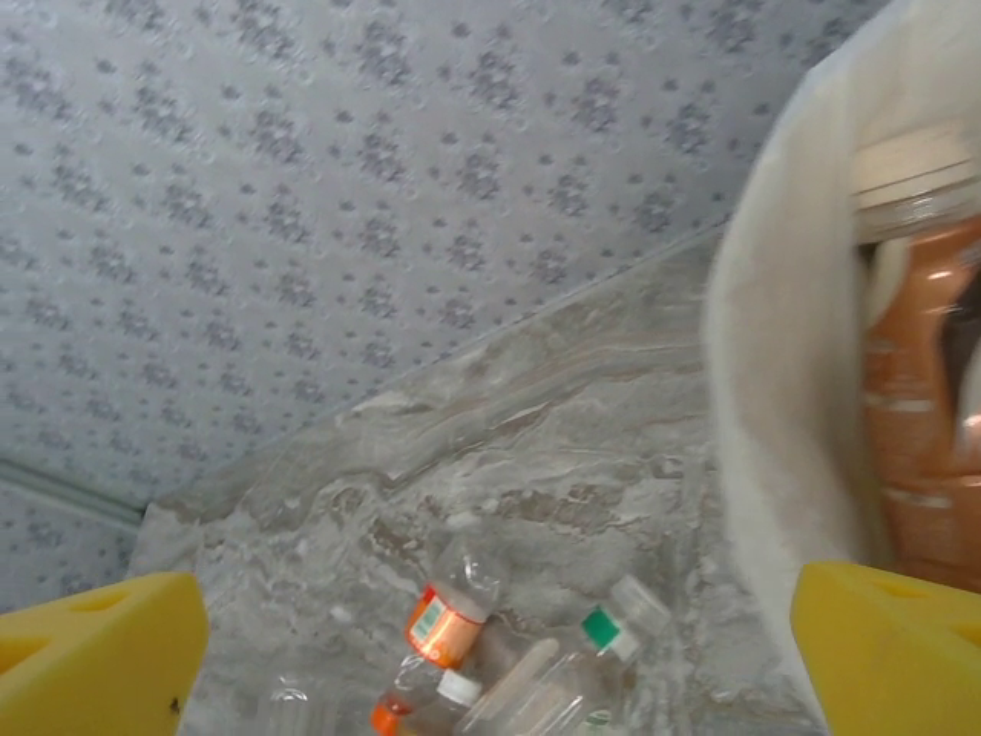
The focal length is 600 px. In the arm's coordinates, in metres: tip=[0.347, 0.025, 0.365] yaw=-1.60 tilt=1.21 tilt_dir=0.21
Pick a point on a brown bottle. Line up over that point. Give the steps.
Brown bottle: pixel (920, 370)
Going straight down, the gripper lands: below the image
Gap right in the image ≈ 0.084 m
Gap up in the image ≈ 0.081 m
Image right, in the arm's axes = (cos(yaw), sin(yaw)) = (cos(-1.60), sin(-1.60)) = (-0.029, -1.000)
Image up, in the arm's axes = (-sin(yaw), cos(yaw)) = (1.000, -0.029)
Move = gap right * image right + gap up * image up = 0.084 * (-0.029, -1.000) + 0.081 * (1.000, -0.029) = (0.079, -0.086) m
Goal = tip + move = (0.347, 0.025) + (0.079, -0.086) = (0.426, -0.061) m
Distance to move = sqrt(0.079^2 + (-0.086)^2) = 0.117 m
Lined up before moving (within 0.02 m)? 0.117 >= 0.02, so no
